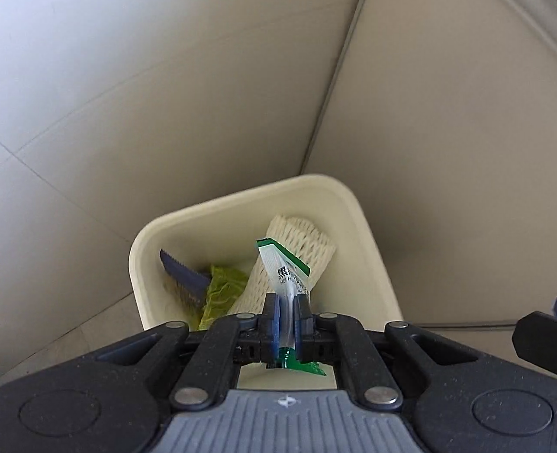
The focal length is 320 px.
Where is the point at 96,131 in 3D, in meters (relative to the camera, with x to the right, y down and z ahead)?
(-0.165, -0.086, 0.245)

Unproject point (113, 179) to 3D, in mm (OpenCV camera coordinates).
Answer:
(-181, -50, 312)

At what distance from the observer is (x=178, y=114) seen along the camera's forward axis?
0.29 m

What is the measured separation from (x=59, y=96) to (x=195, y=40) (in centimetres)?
12.0

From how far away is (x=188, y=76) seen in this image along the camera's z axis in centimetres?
25.4

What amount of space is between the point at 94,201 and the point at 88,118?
123 mm

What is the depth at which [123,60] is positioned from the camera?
0.20 metres

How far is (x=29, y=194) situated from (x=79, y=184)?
0.06 m

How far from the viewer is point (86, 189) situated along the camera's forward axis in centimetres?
29.8

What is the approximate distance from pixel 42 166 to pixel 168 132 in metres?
0.13

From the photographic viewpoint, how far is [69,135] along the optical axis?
8.97 inches

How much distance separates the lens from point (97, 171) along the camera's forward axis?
28.7cm

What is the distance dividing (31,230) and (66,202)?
6.2cm

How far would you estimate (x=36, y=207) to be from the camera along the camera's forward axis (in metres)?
0.27

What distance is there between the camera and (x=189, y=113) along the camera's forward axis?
0.965ft

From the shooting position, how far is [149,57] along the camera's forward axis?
0.701ft

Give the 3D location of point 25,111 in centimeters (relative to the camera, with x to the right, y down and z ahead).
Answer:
(-19.8, -8.9, 17.7)
